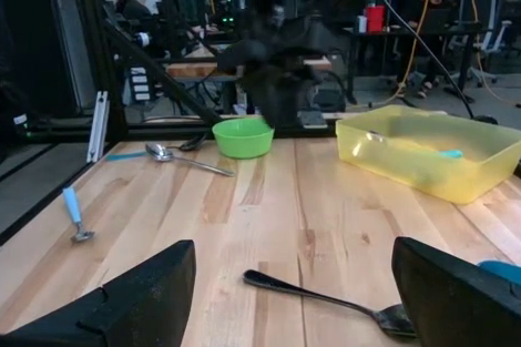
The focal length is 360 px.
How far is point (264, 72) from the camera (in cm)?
45.6
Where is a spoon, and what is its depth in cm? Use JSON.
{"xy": [392, 320], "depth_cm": 31.6}
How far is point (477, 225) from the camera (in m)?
0.45
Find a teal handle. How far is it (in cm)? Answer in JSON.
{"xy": [69, 194], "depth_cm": 52.3}
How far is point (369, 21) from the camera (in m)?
3.50
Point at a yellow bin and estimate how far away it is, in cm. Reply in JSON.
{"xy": [433, 136], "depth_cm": 67.5}
